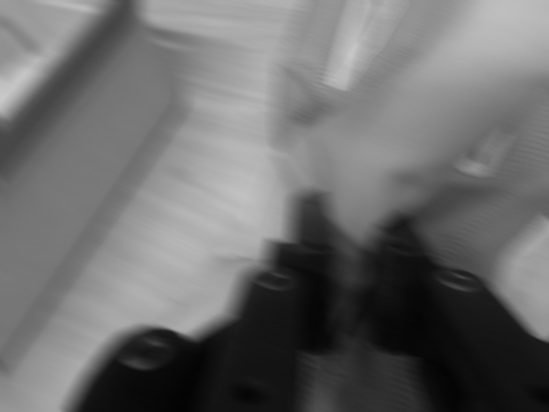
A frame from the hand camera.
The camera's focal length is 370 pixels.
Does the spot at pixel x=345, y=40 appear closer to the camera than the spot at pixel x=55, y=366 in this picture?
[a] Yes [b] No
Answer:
[a] Yes
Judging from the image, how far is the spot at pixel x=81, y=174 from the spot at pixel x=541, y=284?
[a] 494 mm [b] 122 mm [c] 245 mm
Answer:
[c] 245 mm
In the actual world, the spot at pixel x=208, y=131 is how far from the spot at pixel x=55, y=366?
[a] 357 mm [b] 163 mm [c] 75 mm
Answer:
[b] 163 mm
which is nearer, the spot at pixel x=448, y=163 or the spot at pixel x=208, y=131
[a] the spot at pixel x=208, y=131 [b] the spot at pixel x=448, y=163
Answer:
[b] the spot at pixel x=448, y=163
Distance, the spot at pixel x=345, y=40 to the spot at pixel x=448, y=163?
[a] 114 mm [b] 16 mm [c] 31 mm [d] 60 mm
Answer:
[d] 60 mm
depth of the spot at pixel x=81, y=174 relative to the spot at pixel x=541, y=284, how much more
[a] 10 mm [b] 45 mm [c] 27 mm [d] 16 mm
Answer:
[b] 45 mm
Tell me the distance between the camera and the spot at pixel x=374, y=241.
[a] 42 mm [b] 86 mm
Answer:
[b] 86 mm
